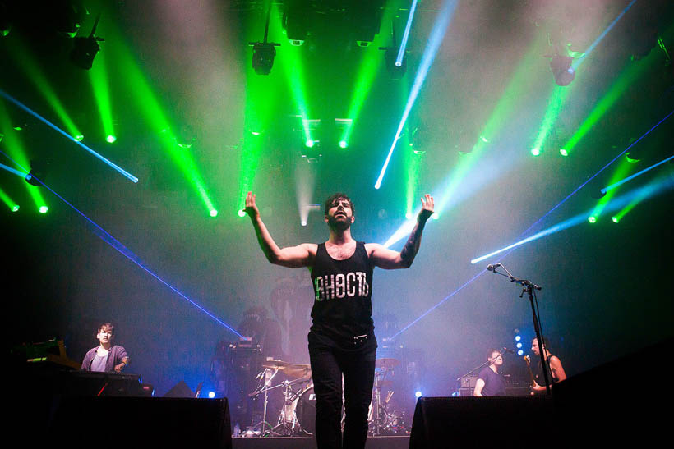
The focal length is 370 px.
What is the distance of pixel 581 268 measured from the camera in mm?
10031

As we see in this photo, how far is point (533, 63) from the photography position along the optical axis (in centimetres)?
713

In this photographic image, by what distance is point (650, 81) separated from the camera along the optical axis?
23.4 feet

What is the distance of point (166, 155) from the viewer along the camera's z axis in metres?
9.78

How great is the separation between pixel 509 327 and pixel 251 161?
9.21m

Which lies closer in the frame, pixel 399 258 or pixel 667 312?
pixel 399 258

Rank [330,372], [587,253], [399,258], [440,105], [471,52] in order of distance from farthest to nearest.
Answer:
[587,253], [440,105], [471,52], [399,258], [330,372]

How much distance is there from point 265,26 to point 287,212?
260 inches

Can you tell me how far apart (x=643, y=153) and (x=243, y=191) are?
33.2 feet

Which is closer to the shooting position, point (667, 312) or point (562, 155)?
point (667, 312)

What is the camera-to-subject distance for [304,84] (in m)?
7.70

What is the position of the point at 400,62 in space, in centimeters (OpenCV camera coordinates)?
(117, -297, 674)

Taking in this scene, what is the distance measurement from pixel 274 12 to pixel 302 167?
4.85 meters

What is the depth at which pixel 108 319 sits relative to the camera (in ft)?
33.0

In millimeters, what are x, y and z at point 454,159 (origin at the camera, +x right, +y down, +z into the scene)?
(3161, -1740, 9844)

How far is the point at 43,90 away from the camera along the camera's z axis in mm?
7688

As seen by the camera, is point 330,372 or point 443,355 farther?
point 443,355

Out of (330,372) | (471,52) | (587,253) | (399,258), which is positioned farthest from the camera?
(587,253)

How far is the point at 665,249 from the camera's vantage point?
8.04 meters

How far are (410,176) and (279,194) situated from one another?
4.10 meters

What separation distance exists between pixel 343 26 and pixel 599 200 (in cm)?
819

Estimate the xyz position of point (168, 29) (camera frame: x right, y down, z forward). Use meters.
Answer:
(-2.99, -3.46, 6.50)

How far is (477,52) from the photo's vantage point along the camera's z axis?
6867mm
